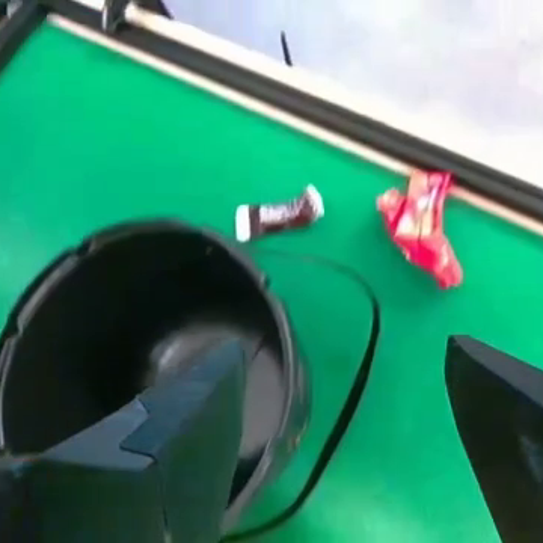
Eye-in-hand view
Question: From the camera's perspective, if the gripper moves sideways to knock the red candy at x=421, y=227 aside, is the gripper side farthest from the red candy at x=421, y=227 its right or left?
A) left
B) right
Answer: A

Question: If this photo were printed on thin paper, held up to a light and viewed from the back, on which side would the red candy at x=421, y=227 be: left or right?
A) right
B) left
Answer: B

